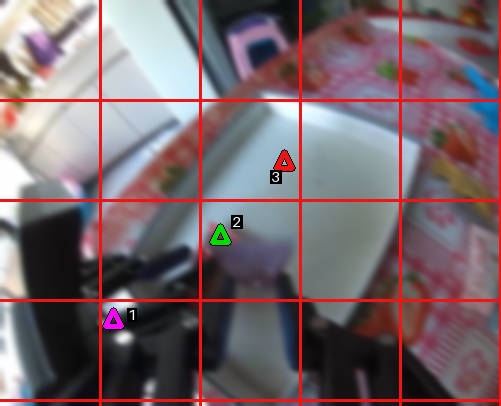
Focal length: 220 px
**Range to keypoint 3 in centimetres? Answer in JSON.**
{"estimate_cm": 24.9}

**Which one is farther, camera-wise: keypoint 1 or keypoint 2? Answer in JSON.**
{"estimate": "keypoint 2"}

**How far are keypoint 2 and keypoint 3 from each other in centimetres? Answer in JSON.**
{"estimate_cm": 11.0}

